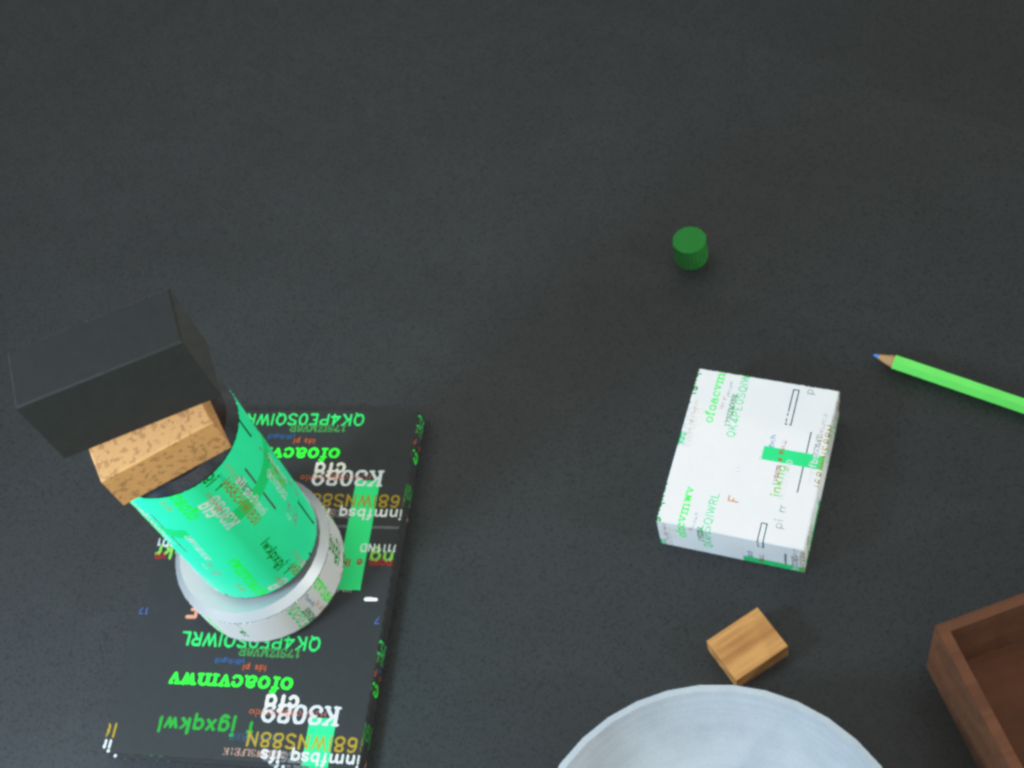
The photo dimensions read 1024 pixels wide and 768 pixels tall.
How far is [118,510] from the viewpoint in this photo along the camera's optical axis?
30.68 inches

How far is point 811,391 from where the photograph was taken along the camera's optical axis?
70.1cm

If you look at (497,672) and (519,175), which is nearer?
(497,672)

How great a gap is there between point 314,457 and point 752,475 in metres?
0.249

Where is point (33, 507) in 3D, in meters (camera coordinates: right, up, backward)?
(-0.284, -0.073, -0.792)

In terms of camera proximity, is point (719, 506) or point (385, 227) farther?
point (385, 227)

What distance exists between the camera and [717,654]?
653 mm

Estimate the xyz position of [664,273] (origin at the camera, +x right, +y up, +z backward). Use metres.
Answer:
(0.091, 0.066, -0.794)

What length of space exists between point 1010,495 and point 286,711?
38.7cm

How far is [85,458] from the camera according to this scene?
80.3 cm

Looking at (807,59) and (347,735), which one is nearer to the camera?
(347,735)

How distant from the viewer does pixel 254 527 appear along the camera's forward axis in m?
0.629

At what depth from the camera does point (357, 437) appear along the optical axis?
763 mm

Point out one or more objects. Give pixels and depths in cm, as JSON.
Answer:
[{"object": "box", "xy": [750, 469], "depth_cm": 68.4}, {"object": "book", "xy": [304, 671], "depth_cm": 69.3}]

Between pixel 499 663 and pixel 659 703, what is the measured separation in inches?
4.03

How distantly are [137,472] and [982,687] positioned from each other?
40.1 cm

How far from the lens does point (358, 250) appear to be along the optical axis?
2.784 ft

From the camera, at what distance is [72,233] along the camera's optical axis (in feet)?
2.968
